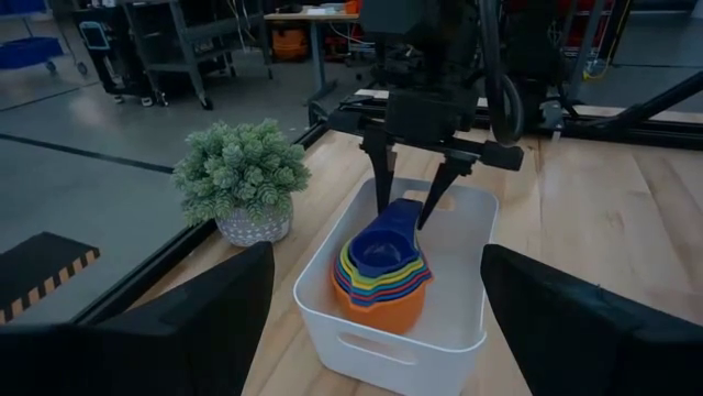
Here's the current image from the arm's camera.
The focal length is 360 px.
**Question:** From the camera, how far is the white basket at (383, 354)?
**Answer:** About 9.7 in

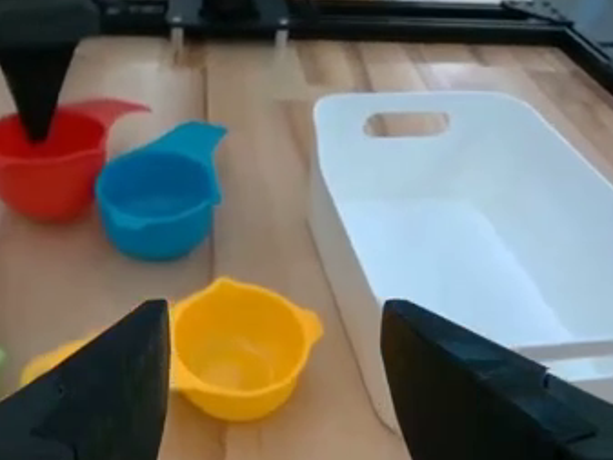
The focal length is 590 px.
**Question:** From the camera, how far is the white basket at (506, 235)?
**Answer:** About 16.2 in

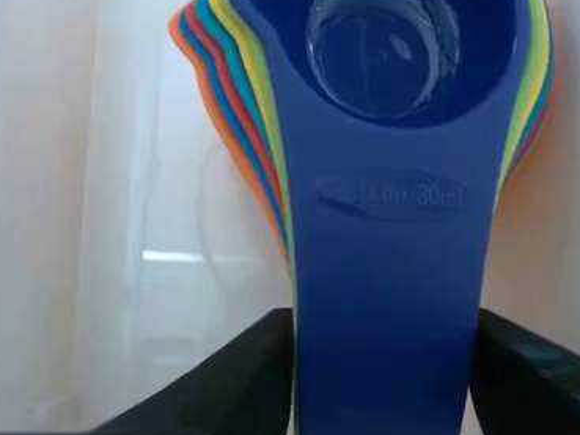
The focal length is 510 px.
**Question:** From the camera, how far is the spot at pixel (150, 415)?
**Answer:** About 2.4 in

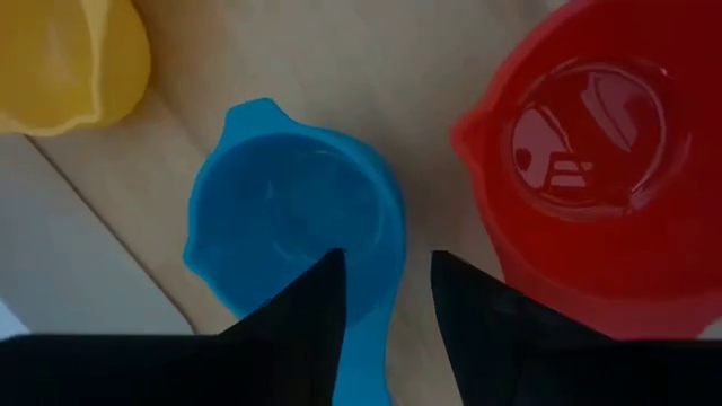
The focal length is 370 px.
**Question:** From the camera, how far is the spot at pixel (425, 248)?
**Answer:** About 5.6 in

